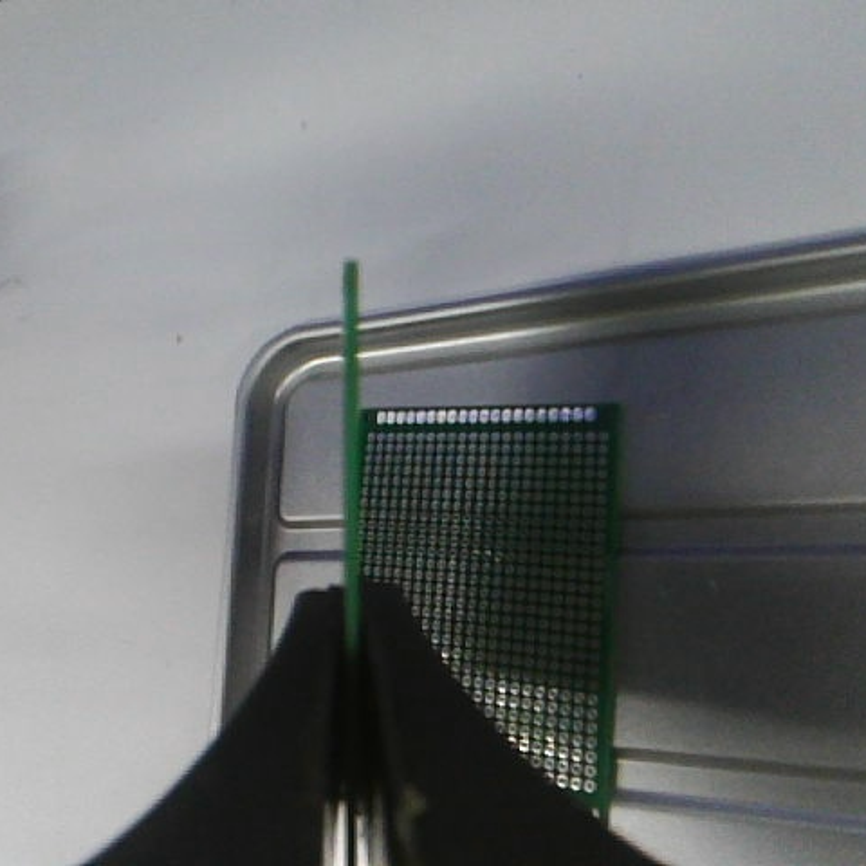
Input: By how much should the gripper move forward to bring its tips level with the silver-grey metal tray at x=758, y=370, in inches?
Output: 2.6 in from the fingertips.
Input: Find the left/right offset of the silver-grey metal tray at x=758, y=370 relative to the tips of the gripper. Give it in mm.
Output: 78 mm to the right or so.
